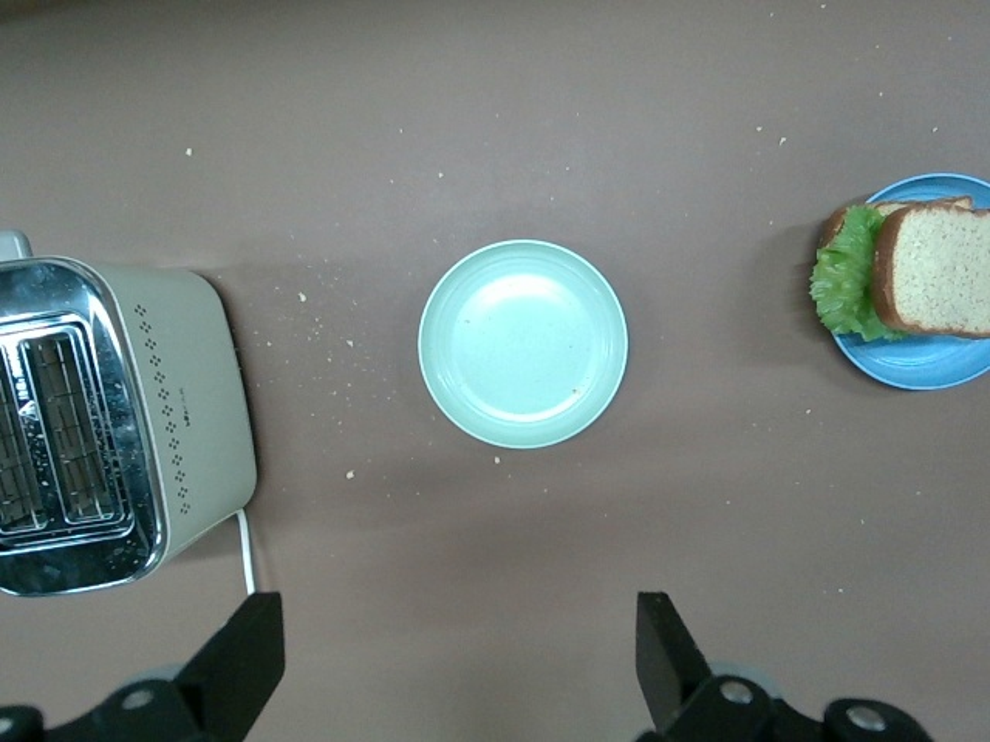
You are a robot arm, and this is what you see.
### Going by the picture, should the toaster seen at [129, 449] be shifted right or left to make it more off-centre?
left

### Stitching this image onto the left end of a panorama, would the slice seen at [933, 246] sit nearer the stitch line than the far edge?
yes

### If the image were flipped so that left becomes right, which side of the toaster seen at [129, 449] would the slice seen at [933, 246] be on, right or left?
left

